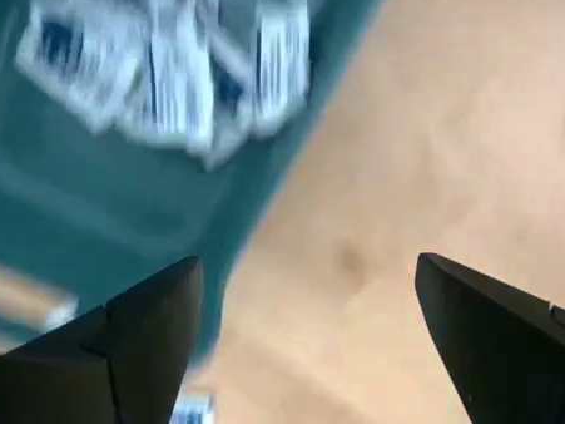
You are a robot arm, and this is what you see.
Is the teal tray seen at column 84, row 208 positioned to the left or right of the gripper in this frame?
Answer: Left.
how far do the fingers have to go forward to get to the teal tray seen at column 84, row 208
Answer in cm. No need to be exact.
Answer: 9cm.
